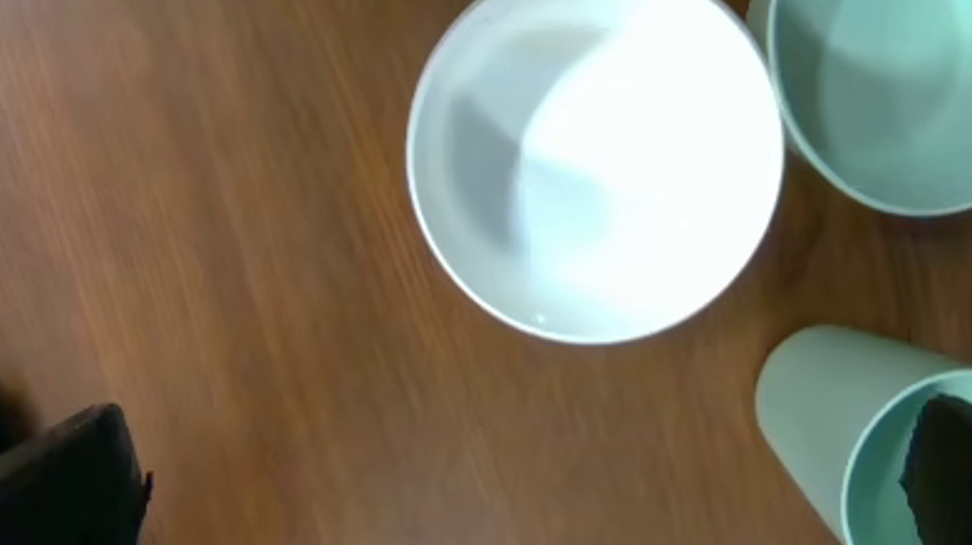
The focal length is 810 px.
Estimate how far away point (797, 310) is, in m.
0.32
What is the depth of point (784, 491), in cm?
32.2
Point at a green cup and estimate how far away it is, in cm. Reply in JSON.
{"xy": [846, 382], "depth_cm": 25.5}
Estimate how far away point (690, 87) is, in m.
0.28
